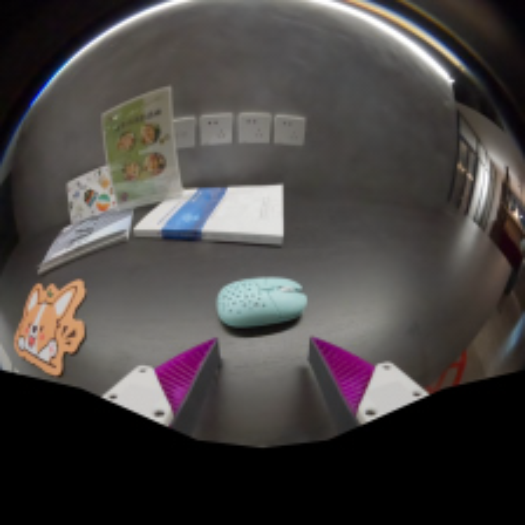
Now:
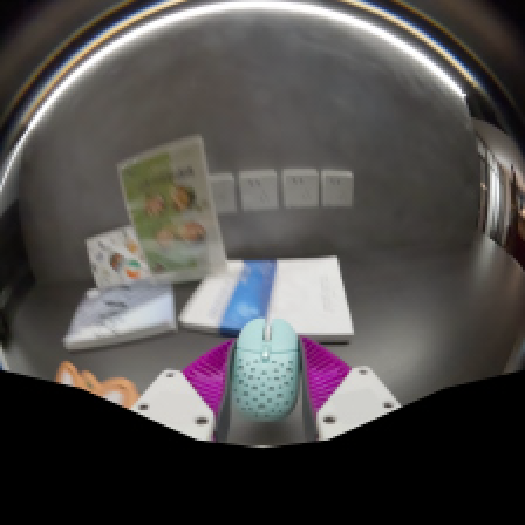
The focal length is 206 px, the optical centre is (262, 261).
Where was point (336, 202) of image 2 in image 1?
[287, 142]
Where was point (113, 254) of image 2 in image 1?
[88, 190]
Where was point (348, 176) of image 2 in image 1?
[300, 120]
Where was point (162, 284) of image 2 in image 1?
[125, 210]
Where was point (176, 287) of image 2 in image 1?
[137, 209]
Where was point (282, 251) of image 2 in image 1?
[233, 181]
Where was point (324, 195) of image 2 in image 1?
[275, 134]
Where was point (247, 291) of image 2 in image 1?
[194, 206]
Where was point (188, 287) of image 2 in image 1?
[146, 208]
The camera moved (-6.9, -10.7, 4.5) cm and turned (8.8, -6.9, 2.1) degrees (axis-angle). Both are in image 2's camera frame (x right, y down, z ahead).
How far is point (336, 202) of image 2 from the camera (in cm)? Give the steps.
Same point in image 1: (287, 142)
Lens distortion: too large to triangulate
Depth ≈ 50.0 cm
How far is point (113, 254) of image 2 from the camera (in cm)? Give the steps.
Same point in image 1: (88, 190)
Lens distortion: too large to triangulate
Depth ≈ 46.7 cm
